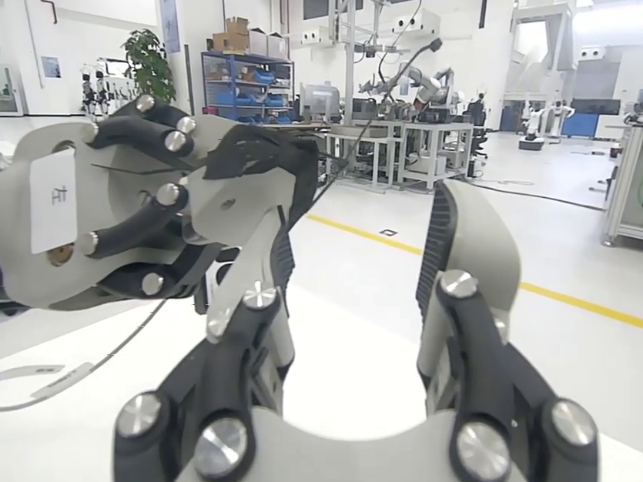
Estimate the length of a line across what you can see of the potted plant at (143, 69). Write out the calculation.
Physical size ≈ 48.2 cm
Edges: (130, 74), (167, 62)
Size in pixels = √((167 − 130)² + (74 − 62)²) = 39 px
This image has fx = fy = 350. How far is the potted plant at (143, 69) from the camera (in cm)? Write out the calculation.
Depth = focal length × physical size ÷ size in pixels = 350 × 48.2 ÷ 39 = 432.6 cm
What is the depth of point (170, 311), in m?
0.57
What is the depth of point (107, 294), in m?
0.15
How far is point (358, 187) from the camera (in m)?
4.13
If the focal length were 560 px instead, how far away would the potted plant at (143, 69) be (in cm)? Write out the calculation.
Depth = focal length × physical size ÷ size in pixels = 560 × 48.2 ÷ 39 = 692.1 cm
